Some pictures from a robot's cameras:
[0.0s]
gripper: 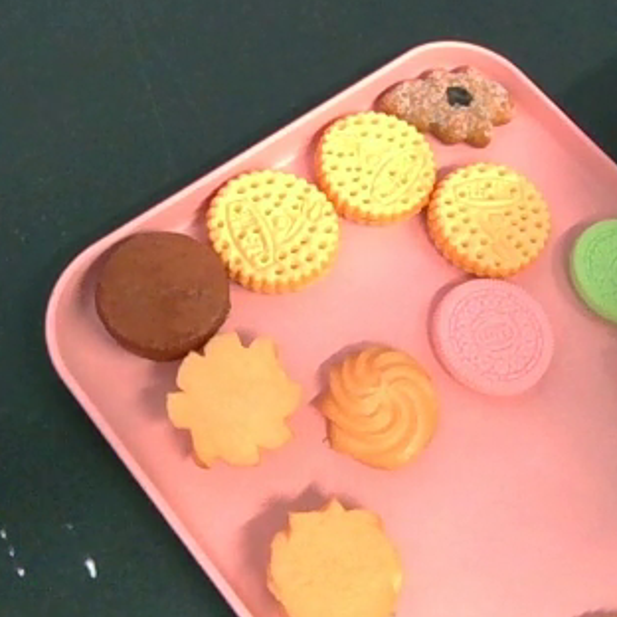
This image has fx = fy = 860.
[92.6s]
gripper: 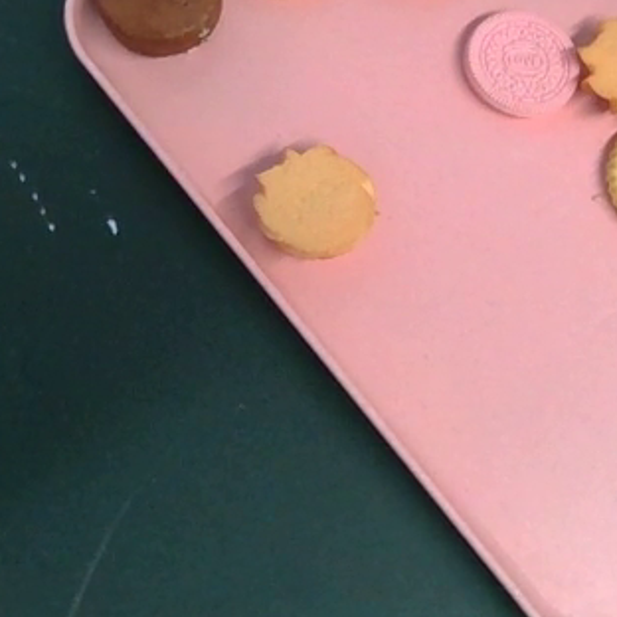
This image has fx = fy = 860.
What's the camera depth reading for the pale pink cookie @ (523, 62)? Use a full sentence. The estimated depth of the pale pink cookie @ (523, 62) from the camera is 32.7cm.
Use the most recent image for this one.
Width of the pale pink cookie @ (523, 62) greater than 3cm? Yes.
